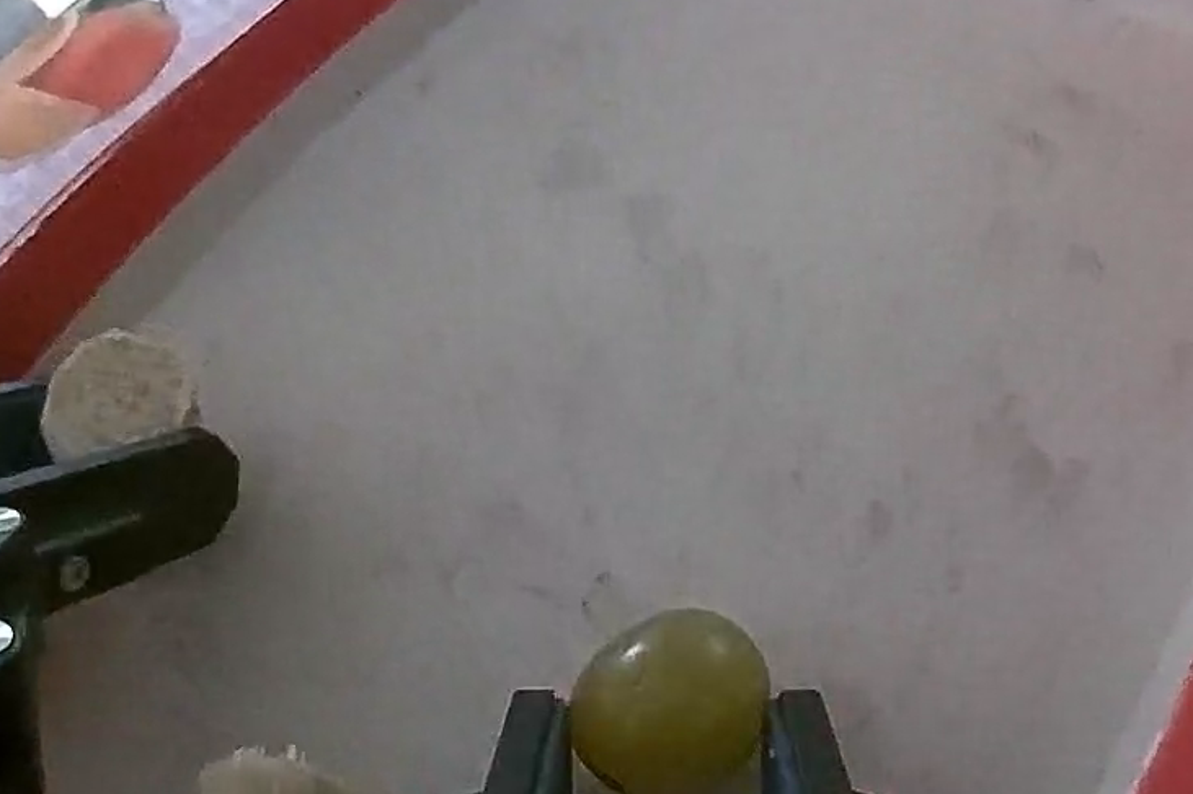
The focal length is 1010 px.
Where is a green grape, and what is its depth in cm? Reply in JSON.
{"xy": [665, 703], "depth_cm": 11.5}
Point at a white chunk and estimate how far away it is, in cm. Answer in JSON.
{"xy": [121, 387], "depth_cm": 14.0}
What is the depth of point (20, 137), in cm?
21.1
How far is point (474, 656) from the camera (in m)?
0.141
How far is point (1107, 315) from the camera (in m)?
0.156
